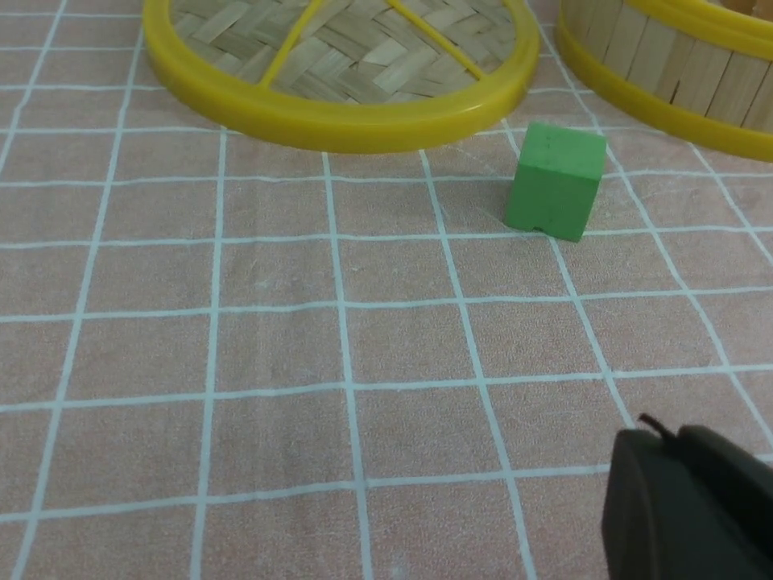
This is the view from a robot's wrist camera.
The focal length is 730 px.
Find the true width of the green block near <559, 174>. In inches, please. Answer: 1.3 inches
